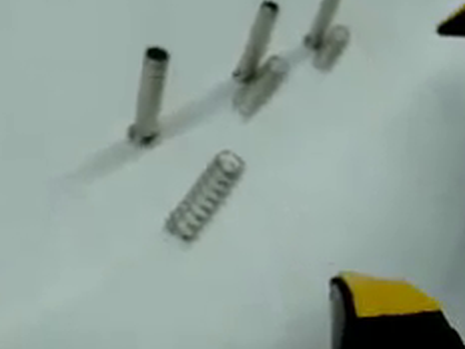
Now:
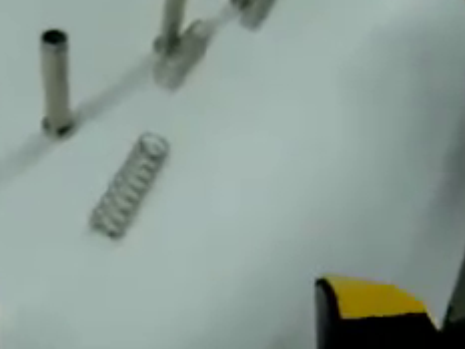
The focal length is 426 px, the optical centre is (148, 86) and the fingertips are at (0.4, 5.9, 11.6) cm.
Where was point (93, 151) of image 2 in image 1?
[173, 162]
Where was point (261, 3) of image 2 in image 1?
[333, 46]
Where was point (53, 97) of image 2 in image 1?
[145, 107]
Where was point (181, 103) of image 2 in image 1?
[255, 129]
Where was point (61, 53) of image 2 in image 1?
[161, 69]
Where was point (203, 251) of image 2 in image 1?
[264, 263]
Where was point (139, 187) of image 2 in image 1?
[214, 199]
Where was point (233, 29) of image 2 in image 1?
[306, 67]
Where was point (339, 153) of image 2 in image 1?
[390, 189]
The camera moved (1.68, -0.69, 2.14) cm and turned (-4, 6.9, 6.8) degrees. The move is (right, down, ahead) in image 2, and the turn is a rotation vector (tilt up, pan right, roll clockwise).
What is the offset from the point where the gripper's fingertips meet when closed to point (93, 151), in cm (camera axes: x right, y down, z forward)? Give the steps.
Match in image 1: (173, 162)
Lens distortion: small
Without the rotation = (173, 162) rotated by (4, -6.9, -6.8) degrees = (129, 131)
Shift in x = 129 - 93 = 36 px
Pixels from centre = 129 - 148 = -19 px
Depth = (focal length · move right - pixels from centre · move ahead) / shift = (426 · 1.68 - (-19) · 2.14) / 36 = (715.68 - (-40.66)) / 36 = 756.34 / 36 = 21.0 cm
Right of the camera = (x - centre x) · depth / focal length = (93 - 148) · 21.0 / 426 = -2.7 cm
Down from the camera = (y - centre y) · depth / focal length = (151 - 86) · 21.0 / 426 = 3.2 cm
From the fingertips = (right, down, depth) - fingertips = (-2.7, 3.2, 21.0) - (0.4, 5.9, 11.6) = (-3.1, -2.7, 9.4) cm
Between the fingers? no
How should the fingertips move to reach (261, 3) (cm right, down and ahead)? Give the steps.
Match in image 1: (333, 46)
Lens distortion: too large to triangulate
Estimated depth ≈ 29.9 cm
Right of the camera ≈ 8.2 cm
Down from the camera ≈ -6.1 cm
From the fingertips = (right, down, depth) - fingertips = (8.2, -6.1, 29.9) - (0.4, 5.9, 11.6) = (7.8, -12.0, 18.3) cm
Between the fingers? no
